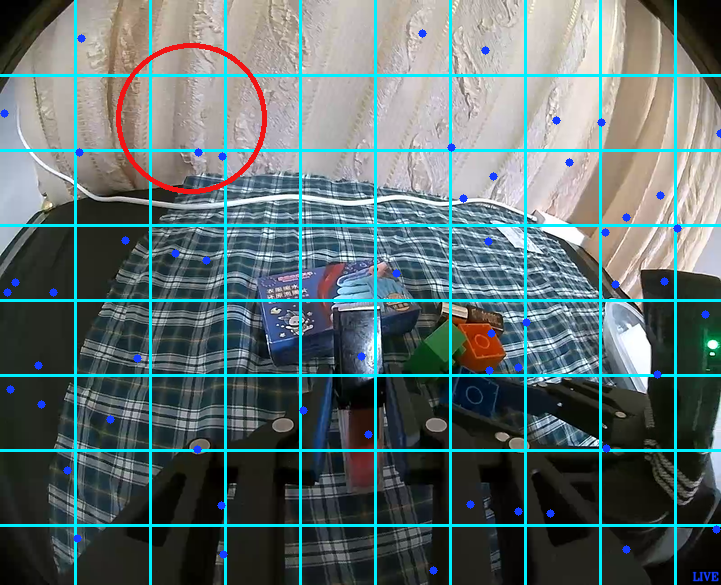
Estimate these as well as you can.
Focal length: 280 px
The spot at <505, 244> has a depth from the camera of 0.362 m.
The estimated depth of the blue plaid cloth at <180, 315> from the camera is 0.175 m.
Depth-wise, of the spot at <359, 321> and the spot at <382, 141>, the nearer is the spot at <359, 321>.
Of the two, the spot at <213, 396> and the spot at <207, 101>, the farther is the spot at <207, 101>.
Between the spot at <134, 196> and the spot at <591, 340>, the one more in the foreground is the spot at <591, 340>.
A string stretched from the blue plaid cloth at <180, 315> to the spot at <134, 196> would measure 0.276 m.
